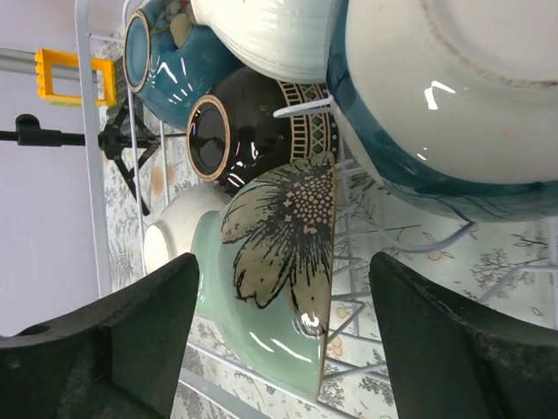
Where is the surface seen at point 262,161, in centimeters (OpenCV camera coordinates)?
(-0.9, -2.7, 21.5)

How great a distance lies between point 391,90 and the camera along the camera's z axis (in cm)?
9.6

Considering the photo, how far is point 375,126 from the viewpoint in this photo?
0.339ft

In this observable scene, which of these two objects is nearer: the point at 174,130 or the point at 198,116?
the point at 198,116

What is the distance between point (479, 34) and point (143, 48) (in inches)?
10.27

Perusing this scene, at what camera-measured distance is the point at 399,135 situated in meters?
0.099

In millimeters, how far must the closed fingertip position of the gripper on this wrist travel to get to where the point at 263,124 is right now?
94

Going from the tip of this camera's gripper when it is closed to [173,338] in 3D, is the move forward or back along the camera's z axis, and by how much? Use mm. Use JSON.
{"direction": "back", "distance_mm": 32}

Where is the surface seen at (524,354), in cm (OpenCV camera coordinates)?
(3.5, 2.1, 5.3)

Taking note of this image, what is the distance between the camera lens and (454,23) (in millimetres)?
83

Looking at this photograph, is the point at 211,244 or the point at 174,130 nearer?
the point at 211,244

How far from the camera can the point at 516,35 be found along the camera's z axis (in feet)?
0.257

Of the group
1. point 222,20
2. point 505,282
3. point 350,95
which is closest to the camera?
point 350,95

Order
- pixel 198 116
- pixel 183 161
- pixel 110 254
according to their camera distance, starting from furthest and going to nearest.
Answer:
pixel 110 254, pixel 183 161, pixel 198 116

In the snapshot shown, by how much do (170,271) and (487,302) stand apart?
0.547 feet

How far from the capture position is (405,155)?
101mm

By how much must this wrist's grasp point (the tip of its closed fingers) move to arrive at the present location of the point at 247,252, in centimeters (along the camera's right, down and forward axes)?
(-1.5, -0.3, 0.1)

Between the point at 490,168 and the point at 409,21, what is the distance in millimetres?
40

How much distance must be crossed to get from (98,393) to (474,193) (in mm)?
99

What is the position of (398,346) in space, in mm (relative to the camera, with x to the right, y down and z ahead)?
(36, 42, 113)

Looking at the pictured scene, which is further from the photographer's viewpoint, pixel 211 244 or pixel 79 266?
pixel 79 266

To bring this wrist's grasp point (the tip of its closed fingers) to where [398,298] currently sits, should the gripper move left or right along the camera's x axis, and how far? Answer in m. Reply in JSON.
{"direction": "right", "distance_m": 0.034}

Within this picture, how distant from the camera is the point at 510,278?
187 mm

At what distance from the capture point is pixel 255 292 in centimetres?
14.5

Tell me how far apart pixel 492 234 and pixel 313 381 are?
0.396 feet

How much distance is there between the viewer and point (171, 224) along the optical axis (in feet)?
0.960
